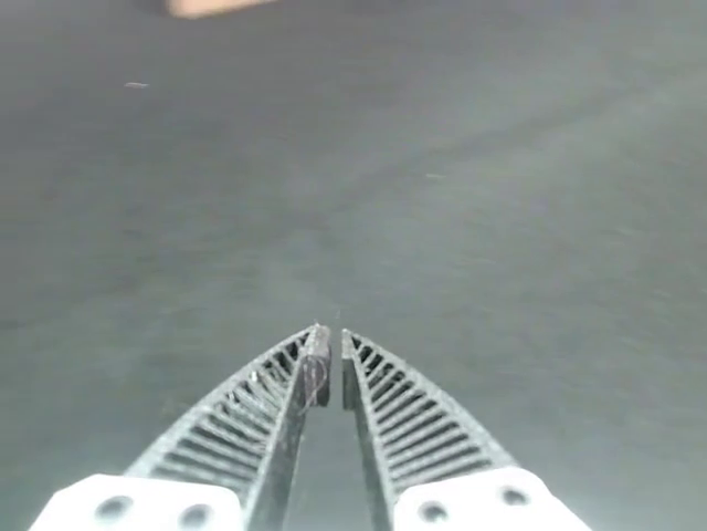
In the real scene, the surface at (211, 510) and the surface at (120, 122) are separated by 27 centimeters, point to point.
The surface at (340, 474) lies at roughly 19 centimeters from the camera.
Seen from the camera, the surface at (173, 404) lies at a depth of 20 centimeters.
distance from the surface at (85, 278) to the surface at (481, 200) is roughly 19 centimeters
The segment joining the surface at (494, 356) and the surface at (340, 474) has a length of 8 centimeters.
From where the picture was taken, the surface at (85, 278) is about 23 centimeters away.
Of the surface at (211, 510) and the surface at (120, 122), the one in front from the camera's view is the surface at (211, 510).
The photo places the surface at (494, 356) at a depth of 21 centimeters.
